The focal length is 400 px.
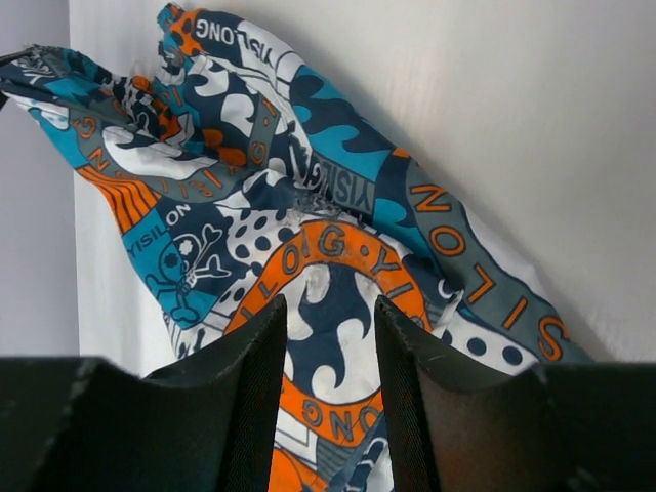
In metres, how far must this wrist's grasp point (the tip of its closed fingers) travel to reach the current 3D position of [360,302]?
0.080

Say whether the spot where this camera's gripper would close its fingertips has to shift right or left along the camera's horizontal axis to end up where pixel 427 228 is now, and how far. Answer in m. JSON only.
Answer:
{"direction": "right", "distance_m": 0.046}

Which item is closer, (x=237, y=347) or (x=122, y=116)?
(x=237, y=347)

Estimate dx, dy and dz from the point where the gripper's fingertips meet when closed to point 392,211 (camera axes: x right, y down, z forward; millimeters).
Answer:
(30, -34, 49)

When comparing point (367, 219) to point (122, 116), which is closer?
point (367, 219)

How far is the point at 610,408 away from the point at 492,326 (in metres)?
0.165

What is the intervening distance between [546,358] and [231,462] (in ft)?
0.482

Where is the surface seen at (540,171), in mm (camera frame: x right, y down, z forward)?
(96, -35, 190)

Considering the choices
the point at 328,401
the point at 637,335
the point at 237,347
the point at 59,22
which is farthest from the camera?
the point at 59,22

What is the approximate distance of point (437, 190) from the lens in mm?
189

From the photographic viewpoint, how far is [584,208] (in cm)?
18.0

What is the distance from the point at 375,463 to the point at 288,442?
65mm

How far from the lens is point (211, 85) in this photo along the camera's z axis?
30.1 cm

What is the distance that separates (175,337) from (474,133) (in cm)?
25.7

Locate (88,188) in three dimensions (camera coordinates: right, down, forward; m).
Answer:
(-0.372, -0.090, 0.622)

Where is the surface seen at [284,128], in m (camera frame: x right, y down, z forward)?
(-0.032, -0.077, 0.266)

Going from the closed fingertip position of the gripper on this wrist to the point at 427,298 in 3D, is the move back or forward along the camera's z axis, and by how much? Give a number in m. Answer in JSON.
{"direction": "forward", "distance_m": 0.051}

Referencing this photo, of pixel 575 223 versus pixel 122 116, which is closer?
pixel 575 223

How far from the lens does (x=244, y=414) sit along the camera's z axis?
79mm

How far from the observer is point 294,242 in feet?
0.816

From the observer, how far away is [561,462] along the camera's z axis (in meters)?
0.034

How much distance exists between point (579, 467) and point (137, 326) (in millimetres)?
610

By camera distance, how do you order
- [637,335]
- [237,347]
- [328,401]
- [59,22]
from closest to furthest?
1. [237,347]
2. [637,335]
3. [328,401]
4. [59,22]

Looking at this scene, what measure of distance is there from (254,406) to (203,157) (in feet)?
0.781

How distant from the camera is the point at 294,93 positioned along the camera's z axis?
0.224m

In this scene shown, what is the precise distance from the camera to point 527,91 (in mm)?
191

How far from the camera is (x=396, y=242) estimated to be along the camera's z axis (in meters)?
0.205
